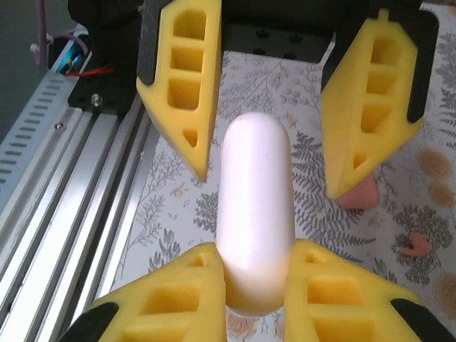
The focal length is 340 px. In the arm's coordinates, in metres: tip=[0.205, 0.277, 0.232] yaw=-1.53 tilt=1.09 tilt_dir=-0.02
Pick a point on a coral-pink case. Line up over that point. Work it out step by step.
Coral-pink case: at (361, 192)
Spot straight below the gripper: (253, 262)
Offset right in the image ≈ 0.135 m
Offset up in the image ≈ 0.129 m
Image right, in the arm's axes = (cos(yaw), sin(yaw)) = (cos(-1.53), sin(-1.53)) = (0.041, -0.999)
Image up, in the arm's axes = (-sin(yaw), cos(yaw)) = (0.999, 0.041)
Move = offset right × image right + offset up × image up = 0.135 × (0.041, -0.999) + 0.129 × (0.999, 0.041) = (0.134, -0.130) m
Goal = tip + move = (0.205, 0.277) + (0.134, -0.130) = (0.339, 0.147) m
Distance to move = √(0.134² + (-0.130)²) = 0.187 m
Lined up already (within 0.02 m)? 0.187 ≥ 0.02, so no
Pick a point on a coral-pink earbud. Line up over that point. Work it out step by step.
Coral-pink earbud: at (415, 244)
Spot straight below the gripper: (253, 262)
Offset right in the image ≈ 0.183 m
Offset up in the image ≈ 0.081 m
Image right, in the arm's axes = (cos(yaw), sin(yaw)) = (cos(-1.53), sin(-1.53)) = (0.041, -0.999)
Image up, in the arm's axes = (-sin(yaw), cos(yaw)) = (0.999, 0.041)
Move = offset right × image right + offset up × image up = 0.183 × (0.041, -0.999) + 0.081 × (0.999, 0.041) = (0.088, -0.179) m
Goal = tip + move = (0.205, 0.277) + (0.088, -0.179) = (0.293, 0.098) m
Distance to move = √(0.088² + (-0.179)²) = 0.199 m
Lined up already (within 0.02 m)? 0.199 ≥ 0.02, so no
